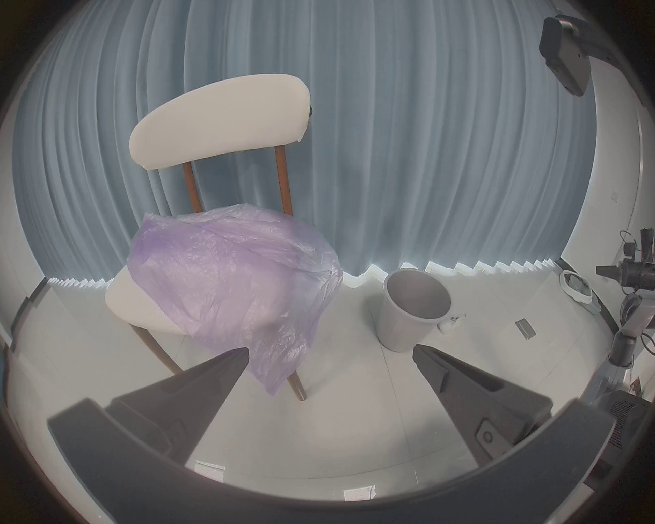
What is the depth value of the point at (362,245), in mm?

737 mm

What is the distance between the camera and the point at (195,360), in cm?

51.3 cm

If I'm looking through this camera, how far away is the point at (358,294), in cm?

80.8 cm

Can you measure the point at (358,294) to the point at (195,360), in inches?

29.1 in

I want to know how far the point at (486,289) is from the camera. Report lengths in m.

0.794 m

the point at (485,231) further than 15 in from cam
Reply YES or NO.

YES

